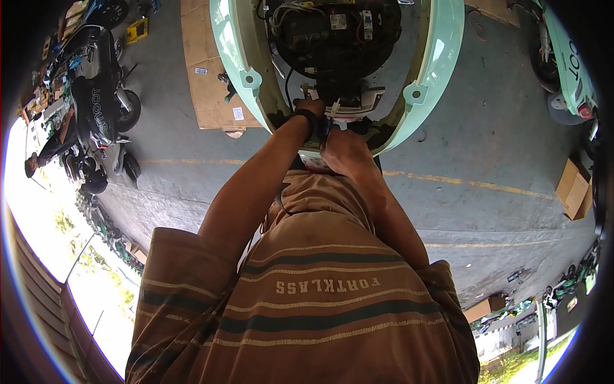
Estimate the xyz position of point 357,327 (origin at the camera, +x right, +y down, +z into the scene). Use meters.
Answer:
(0.046, 0.127, 0.146)

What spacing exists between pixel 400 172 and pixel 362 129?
530mm

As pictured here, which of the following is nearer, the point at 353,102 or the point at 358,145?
the point at 358,145

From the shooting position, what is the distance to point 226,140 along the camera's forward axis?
1537 mm

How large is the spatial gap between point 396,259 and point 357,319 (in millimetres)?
127

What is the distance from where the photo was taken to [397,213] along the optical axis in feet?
0.991

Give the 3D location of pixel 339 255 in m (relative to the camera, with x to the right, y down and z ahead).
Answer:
(0.041, 0.083, 0.240)

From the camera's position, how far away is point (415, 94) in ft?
0.841

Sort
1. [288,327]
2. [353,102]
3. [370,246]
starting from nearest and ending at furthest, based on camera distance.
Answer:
[288,327] → [370,246] → [353,102]

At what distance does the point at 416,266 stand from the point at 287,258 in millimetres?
213

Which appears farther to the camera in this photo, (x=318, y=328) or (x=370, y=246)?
(x=370, y=246)

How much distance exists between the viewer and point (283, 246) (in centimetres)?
26.7

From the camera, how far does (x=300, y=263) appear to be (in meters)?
0.226

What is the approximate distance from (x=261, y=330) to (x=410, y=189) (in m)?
1.529

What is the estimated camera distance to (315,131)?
0.370 metres

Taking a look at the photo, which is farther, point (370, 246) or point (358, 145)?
point (358, 145)

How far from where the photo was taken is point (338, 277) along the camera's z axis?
0.211 metres

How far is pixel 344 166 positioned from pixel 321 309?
21.8 centimetres

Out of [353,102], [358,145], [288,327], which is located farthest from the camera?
[353,102]

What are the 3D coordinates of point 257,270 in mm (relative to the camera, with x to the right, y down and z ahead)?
(-63, 99, 225)

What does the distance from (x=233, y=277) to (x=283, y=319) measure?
91mm

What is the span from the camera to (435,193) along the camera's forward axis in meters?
1.355

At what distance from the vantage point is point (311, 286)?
0.196 m
